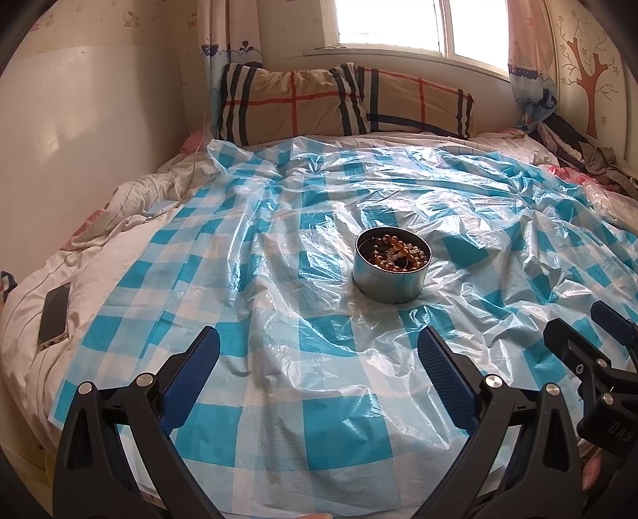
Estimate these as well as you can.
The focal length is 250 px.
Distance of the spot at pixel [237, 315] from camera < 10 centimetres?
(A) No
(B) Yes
A
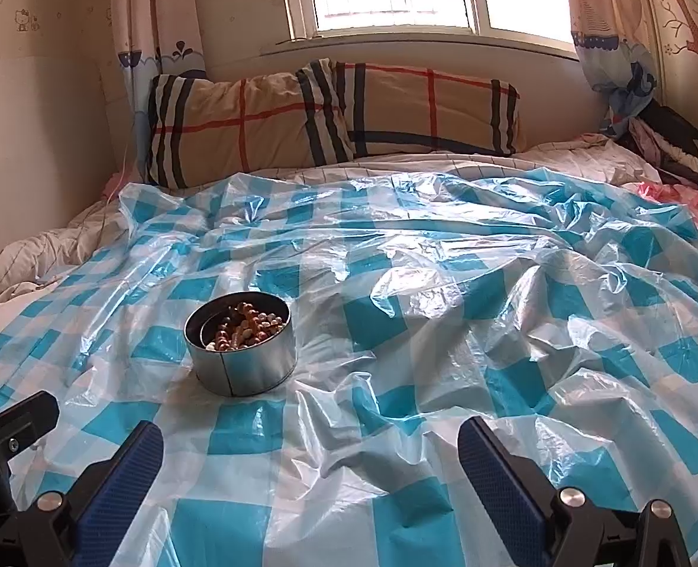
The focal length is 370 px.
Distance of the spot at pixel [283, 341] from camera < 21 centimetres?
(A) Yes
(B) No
B
